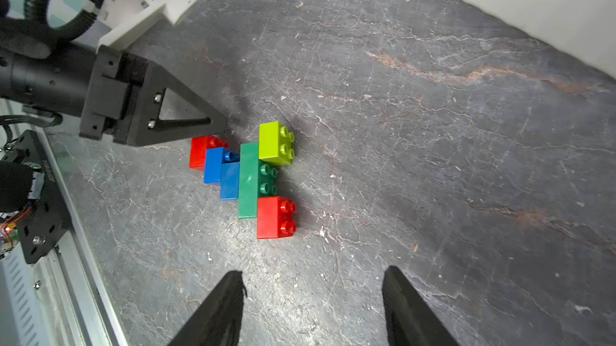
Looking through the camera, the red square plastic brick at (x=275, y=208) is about 20.4 centimetres away.
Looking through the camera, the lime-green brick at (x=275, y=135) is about 22.3 centimetres away.
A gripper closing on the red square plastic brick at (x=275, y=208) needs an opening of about 3.0 centimetres.
